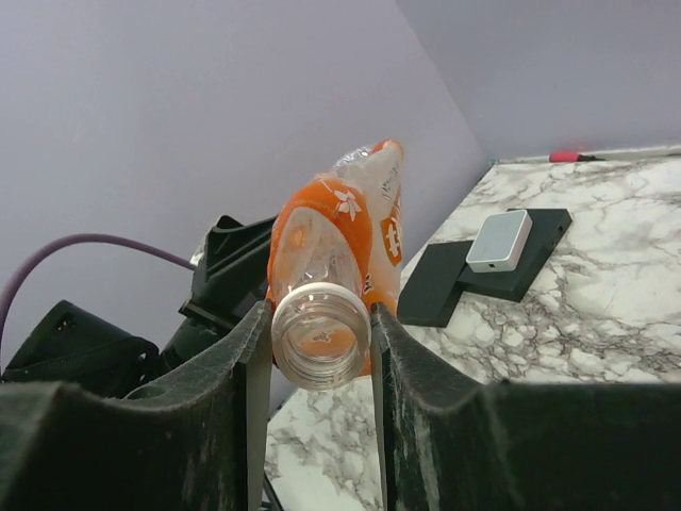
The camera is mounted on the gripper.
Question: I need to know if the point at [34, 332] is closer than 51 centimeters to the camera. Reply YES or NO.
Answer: YES.

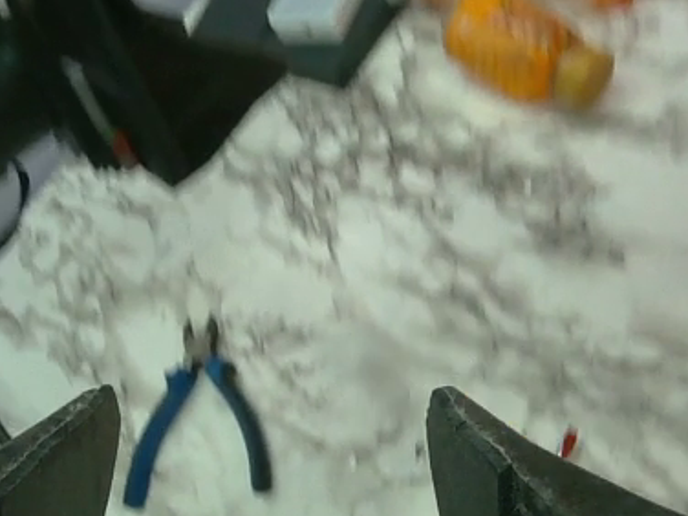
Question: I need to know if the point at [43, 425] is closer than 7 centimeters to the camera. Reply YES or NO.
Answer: NO.

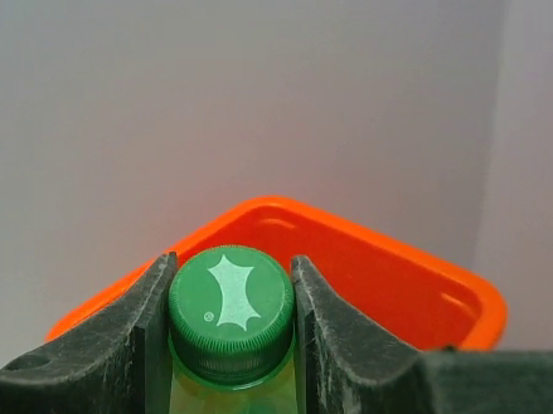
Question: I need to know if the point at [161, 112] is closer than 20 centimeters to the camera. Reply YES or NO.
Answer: NO.

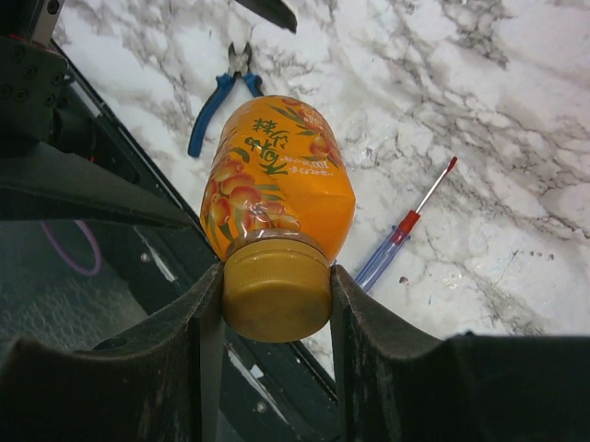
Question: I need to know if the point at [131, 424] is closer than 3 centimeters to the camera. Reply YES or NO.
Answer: NO.

